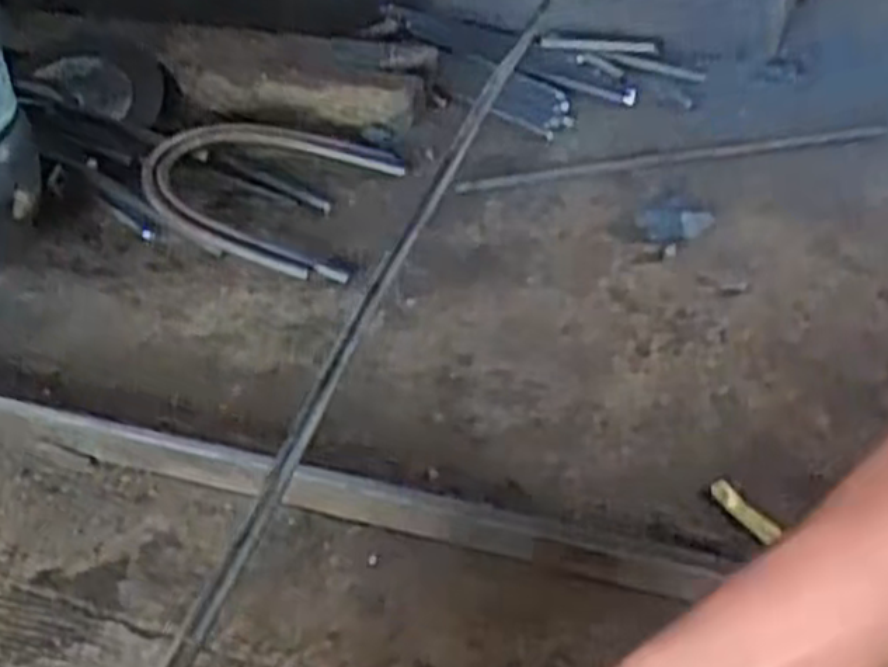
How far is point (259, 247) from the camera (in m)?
1.11
